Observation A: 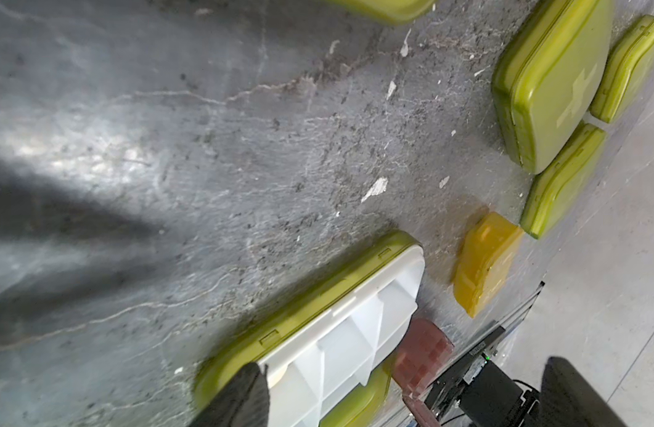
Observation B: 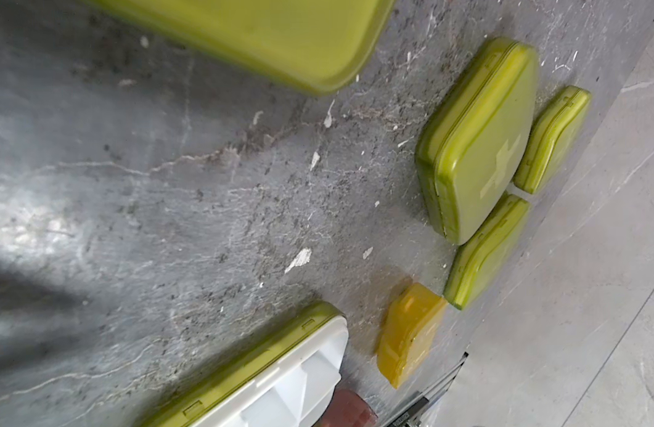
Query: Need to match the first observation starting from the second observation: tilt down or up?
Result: down
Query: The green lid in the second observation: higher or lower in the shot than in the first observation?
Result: lower
